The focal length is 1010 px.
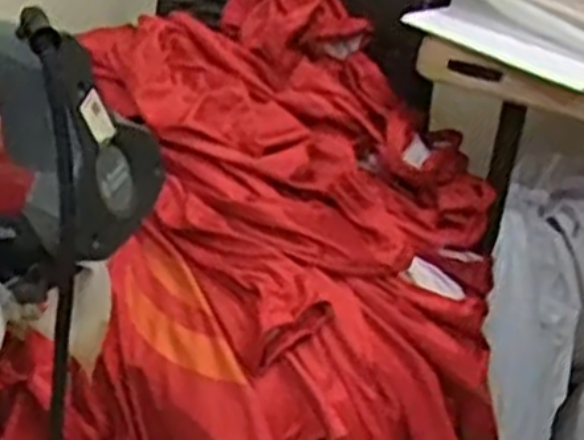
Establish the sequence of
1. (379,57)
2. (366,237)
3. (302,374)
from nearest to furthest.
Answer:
(302,374), (366,237), (379,57)

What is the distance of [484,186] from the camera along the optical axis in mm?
1041

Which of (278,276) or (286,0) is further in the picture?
(286,0)

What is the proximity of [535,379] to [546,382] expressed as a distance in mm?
26

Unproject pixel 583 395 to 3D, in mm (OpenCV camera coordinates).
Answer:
(405, 245, 1429)

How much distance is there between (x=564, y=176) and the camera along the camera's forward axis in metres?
1.25

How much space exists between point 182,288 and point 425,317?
0.23 metres

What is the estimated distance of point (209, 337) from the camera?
857 mm

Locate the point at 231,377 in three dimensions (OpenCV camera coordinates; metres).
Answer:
(-0.051, 0.132, 0.845)

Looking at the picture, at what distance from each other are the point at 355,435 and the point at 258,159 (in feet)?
0.92

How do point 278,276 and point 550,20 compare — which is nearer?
point 278,276

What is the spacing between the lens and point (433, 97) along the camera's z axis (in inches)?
41.78

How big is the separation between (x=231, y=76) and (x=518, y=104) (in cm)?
28.9

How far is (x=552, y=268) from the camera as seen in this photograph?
1.19 metres

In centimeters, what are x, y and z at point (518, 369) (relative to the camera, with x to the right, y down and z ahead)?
(26.5, 17.5, 120.1)

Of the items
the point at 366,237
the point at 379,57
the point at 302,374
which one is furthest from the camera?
the point at 379,57

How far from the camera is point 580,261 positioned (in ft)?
4.07

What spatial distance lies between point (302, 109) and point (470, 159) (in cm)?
21.0

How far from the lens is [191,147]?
98.4cm

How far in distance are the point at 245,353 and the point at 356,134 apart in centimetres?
29.4

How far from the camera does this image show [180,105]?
1020 millimetres

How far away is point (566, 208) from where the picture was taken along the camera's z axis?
1224 millimetres

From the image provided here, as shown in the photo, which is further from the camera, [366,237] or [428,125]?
[428,125]
